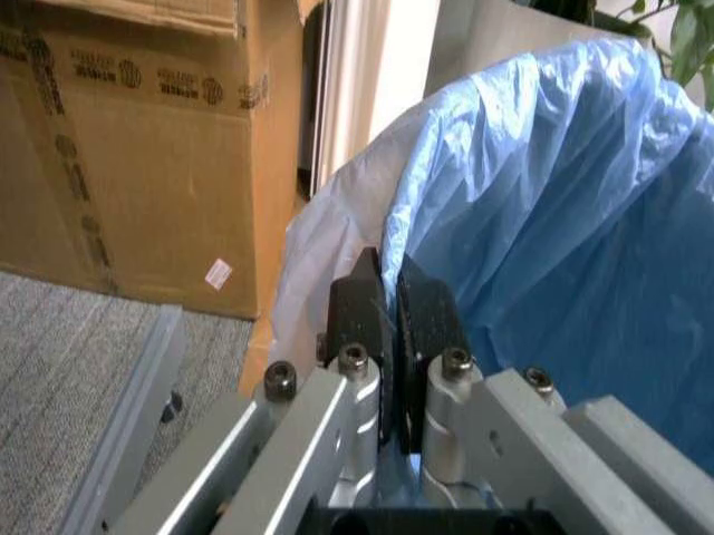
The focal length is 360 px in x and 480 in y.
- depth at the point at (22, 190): 56 cm.
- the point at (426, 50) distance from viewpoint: 78 cm.
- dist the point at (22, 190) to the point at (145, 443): 37 cm.
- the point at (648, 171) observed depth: 19 cm.
